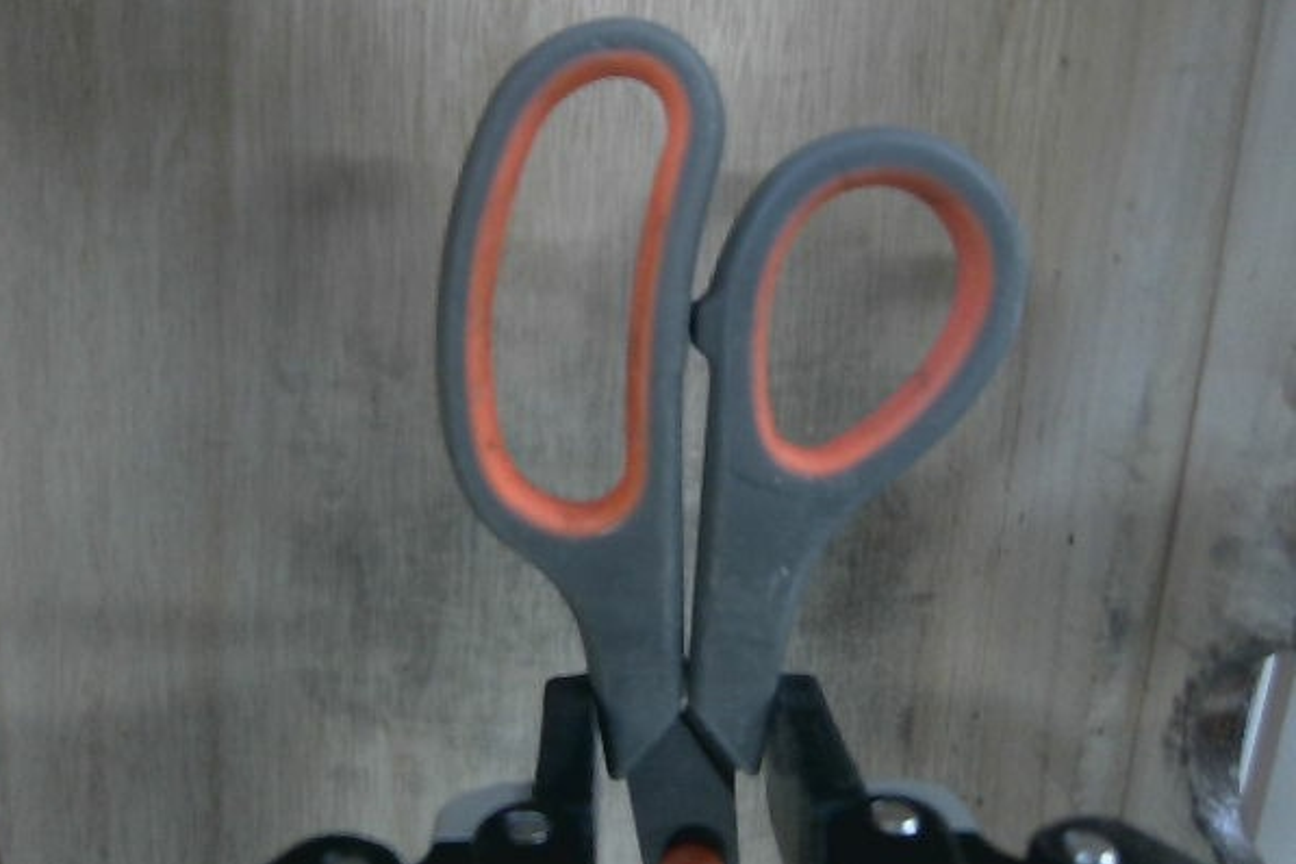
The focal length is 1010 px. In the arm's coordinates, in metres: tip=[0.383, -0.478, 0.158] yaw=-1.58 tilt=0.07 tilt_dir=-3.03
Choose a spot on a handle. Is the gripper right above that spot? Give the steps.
Handle: pixel (608, 550)
Where the gripper would land: (680, 741)
Offset right in the picture ≈ -0.010 m
Offset up in the picture ≈ 0.038 m
Picture right, in the arm's axes = (cos(yaw), sin(yaw)) = (cos(-1.58), sin(-1.58)) = (-0.009, -1.000)
Picture up, in the arm's axes = (-sin(yaw), cos(yaw)) = (1.000, -0.009)
Move = offset right × picture right + offset up × picture up = -0.010 × (-0.009, -1.000) + 0.038 × (1.000, -0.009) = (0.038, 0.010) m
Target = tip + move = (0.383, -0.478) + (0.038, 0.010) = (0.421, -0.468) m
Distance to move = √(0.038² + 0.010²) = 0.039 m
Lined up (within 0.02 m)? 0.039 ≥ 0.02, so no
